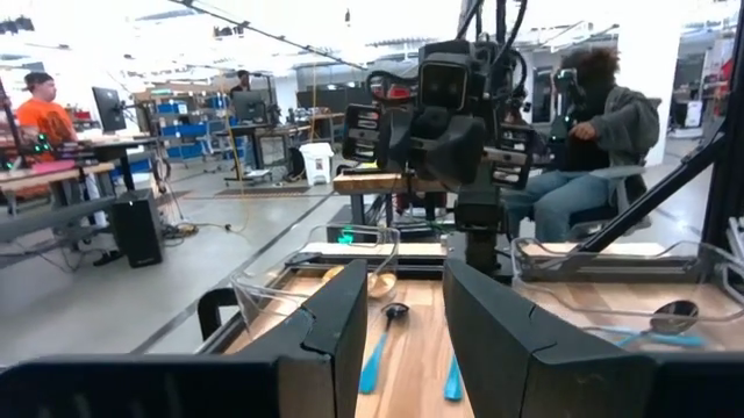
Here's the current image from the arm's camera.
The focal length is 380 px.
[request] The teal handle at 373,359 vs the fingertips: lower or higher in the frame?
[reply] lower
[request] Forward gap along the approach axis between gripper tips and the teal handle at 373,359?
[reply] 29.3 centimeters
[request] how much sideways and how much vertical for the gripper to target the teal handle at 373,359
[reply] 1.2 centimeters left / 28.8 centimeters down
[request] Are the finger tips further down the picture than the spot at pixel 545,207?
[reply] yes
